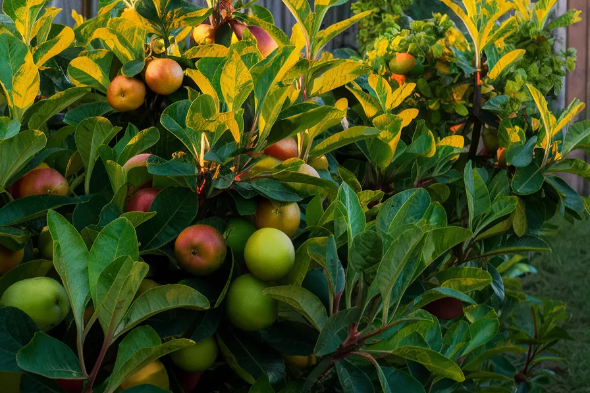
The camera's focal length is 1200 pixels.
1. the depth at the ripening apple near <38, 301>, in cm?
138.9 cm
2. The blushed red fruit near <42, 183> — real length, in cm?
6.7 cm
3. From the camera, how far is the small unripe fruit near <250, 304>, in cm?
145.7 cm
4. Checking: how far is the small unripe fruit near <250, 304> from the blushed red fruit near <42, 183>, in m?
0.326 m
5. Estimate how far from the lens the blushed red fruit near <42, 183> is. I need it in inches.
61.5 in
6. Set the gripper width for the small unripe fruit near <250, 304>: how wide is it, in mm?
65 mm
